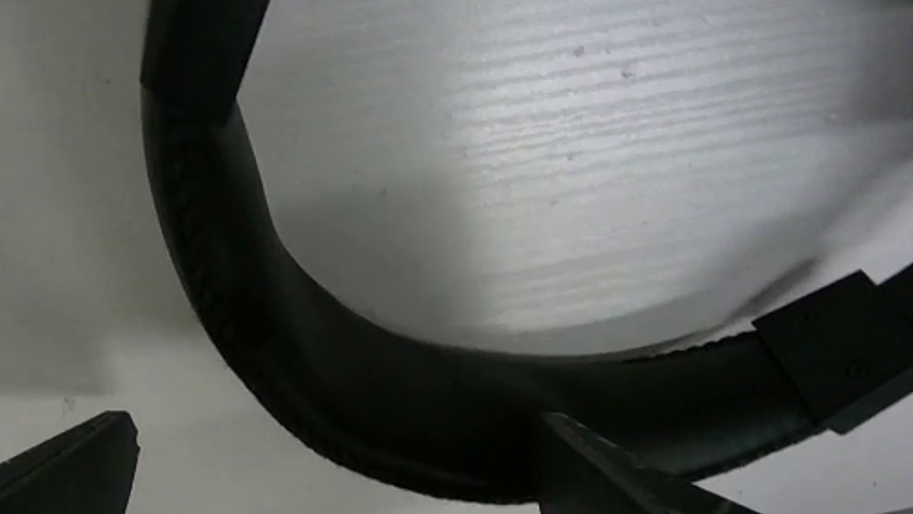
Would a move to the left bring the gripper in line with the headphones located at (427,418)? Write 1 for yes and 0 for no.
0
